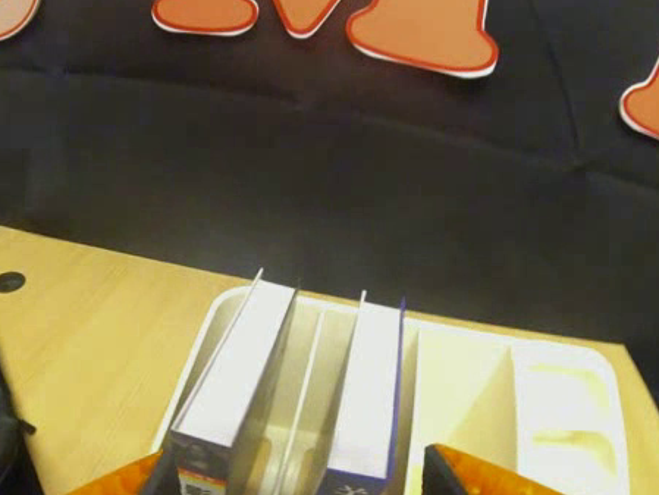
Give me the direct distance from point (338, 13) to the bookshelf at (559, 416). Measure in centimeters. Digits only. 46.2
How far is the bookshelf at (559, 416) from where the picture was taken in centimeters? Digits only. 34.2
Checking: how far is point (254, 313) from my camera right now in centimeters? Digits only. 28.2
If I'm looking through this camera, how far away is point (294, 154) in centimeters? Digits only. 52.2
